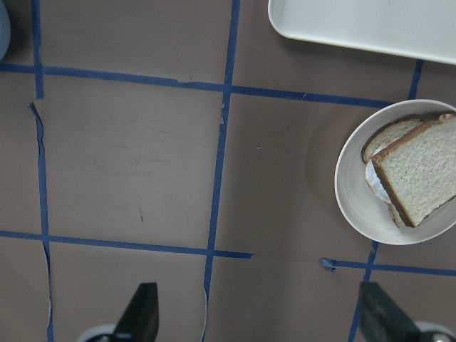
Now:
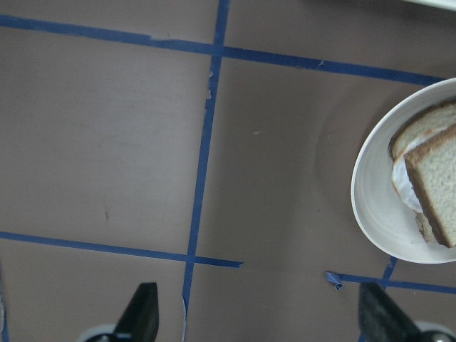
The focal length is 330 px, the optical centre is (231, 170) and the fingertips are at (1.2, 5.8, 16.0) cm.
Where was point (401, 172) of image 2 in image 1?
[371, 171]
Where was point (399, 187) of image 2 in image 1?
[371, 183]
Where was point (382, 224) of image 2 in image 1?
[363, 215]
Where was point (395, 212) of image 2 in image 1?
[371, 205]
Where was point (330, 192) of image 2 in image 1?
[319, 192]
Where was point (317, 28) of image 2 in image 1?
[300, 70]
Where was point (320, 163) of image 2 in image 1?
[309, 169]
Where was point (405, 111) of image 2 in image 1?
[370, 127]
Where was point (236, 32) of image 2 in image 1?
[241, 75]
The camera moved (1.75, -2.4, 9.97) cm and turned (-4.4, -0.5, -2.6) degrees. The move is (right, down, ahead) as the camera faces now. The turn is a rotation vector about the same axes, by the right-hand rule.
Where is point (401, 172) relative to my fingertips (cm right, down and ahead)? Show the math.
Same point in image 1: (371, 171)
Lens distortion: small
Corrected for the turn = (371, 171) rotated by (4.4, 0.5, 2.6) degrees = (375, 152)
Parallax in x = 375 - 401 = -26 px
Pixels from centre = 375 - 231 = 144 px
Depth = (focal length * move right - pixels from centre * move ahead) / parallax = (330 * 1.75 - 144 * 9.97) / (-26) = (577.5 - 1435.68) / (-26) = -858.18 / (-26) = 33.0 cm
Right of the camera = (x - centre x) * depth / focal length = (401 - 231) * 33.0 / 330 = 17.0 cm
Down from the camera = (y - centre y) * depth / focal length = (172 - 170) * 33.0 / 330 = 0.2 cm
From the fingertips = (right, down, depth) - fingertips = (17.0, 0.2, 33.0) - (1.2, 5.8, 16.0) = (15.8, -5.6, 17.0) cm
If I closed now, would that point be between the fingertips? no
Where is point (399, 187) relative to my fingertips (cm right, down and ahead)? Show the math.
Same point in image 1: (371, 183)
Lens distortion: small
Corrected for the turn = (371, 183) rotated by (4.4, 0.5, 2.6) degrees = (374, 164)
Parallax in x = 374 - 399 = -25 px
Pixels from centre = 374 - 231 = 143 px
Depth = (focal length * move right - pixels from centre * move ahead) / parallax = (330 * 1.75 - 143 * 9.97) / (-25) = (577.5 - 1425.71) / (-25) = -848.21 / (-25) = 33.9 cm
Right of the camera = (x - centre x) * depth / focal length = (399 - 231) * 33.9 / 330 = 17.3 cm
Down from the camera = (y - centre y) * depth / focal length = (187 - 170) * 33.9 / 330 = 1.7 cm
From the fingertips = (right, down, depth) - fingertips = (17.3, 1.7, 33.9) - (1.2, 5.8, 16.0) = (16.1, -4.1, 17.9) cm
If I closed now, would that point be between the fingertips? no
